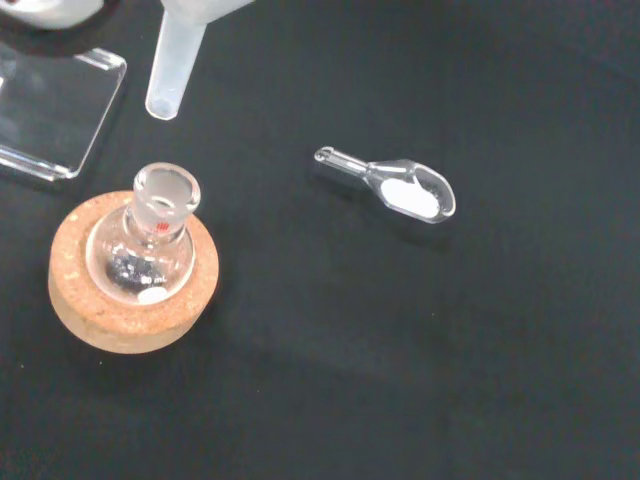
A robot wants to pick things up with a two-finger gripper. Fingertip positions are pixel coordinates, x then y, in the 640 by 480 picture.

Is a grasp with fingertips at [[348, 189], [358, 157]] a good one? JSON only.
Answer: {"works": true}

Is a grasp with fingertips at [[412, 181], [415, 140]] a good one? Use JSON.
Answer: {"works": false, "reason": "finger_hits_object"}

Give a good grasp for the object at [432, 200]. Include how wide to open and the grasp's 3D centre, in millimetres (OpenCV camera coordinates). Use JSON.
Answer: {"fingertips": [[380, 211], [388, 153]], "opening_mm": 53, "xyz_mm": [43, -42, 426]}

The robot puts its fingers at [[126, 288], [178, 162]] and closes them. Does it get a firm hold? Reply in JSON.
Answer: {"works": true}

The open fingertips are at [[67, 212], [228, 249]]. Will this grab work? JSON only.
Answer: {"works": true}

